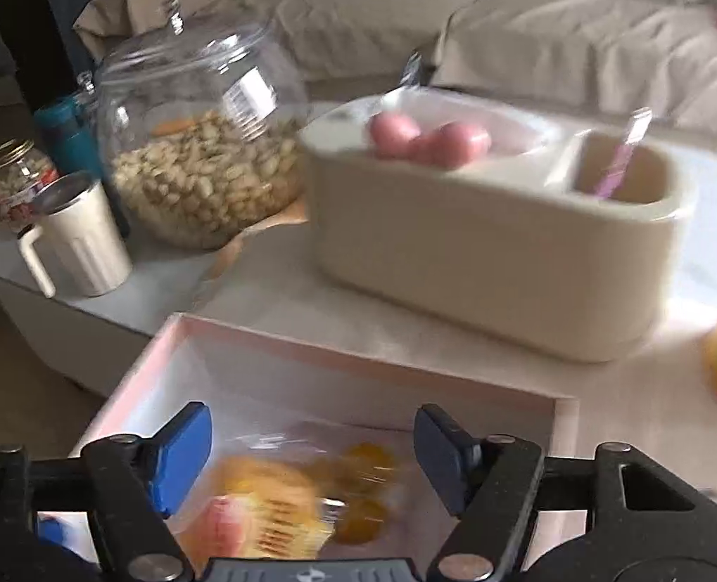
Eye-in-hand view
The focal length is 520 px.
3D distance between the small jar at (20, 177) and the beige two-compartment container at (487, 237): 0.759 m
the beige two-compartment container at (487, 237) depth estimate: 0.264 m
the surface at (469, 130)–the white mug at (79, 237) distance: 0.466 m
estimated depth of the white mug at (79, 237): 0.534 m
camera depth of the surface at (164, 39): 0.534 m
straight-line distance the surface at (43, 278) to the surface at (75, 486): 0.573 m
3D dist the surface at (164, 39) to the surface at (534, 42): 0.931 m
